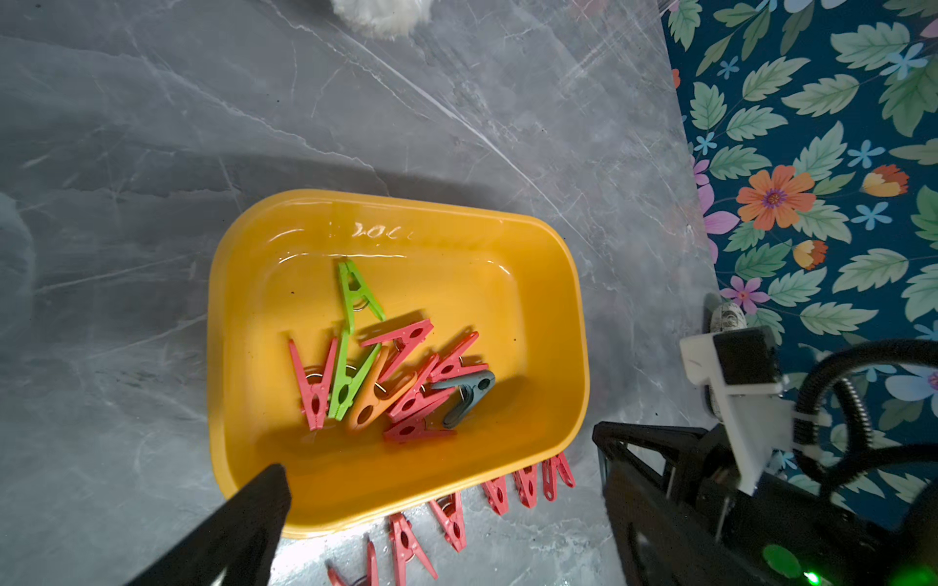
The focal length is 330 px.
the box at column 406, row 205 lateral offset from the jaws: left by 0.03 metres
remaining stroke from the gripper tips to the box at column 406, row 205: 0.14 metres
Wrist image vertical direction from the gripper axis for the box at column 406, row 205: up
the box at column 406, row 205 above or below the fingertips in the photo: above
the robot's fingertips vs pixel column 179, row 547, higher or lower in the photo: higher
